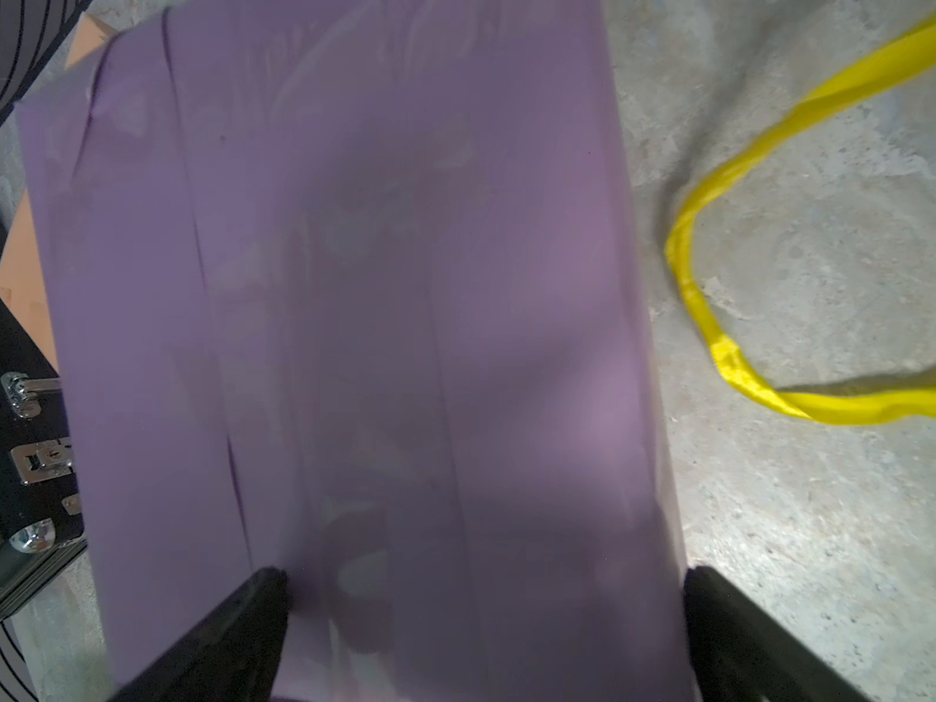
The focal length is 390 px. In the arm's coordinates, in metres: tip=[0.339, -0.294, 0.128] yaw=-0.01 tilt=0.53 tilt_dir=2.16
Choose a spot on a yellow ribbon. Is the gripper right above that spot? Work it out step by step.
Yellow ribbon: at (923, 54)
Going straight down, the gripper lands at: (481, 581)
Error right in the image ≈ 0.142 m
Error up in the image ≈ 0.156 m
Image right, in the arm's axes = (cos(yaw), sin(yaw)) = (cos(-0.01), sin(-0.01)) = (1.000, -0.010)
Image up, in the arm's axes = (-sin(yaw), cos(yaw)) = (0.010, 1.000)
Move = error right × image right + error up × image up = 0.142 × (1.000, -0.010) + 0.156 × (0.010, 1.000) = (0.144, 0.155) m
New position = tip + move = (0.339, -0.294) + (0.144, 0.155) = (0.483, -0.139) m
Length of the move = √(0.144² + 0.155²) = 0.212 m
Lined up (within 0.02 m)? 0.212 ≥ 0.02, so no
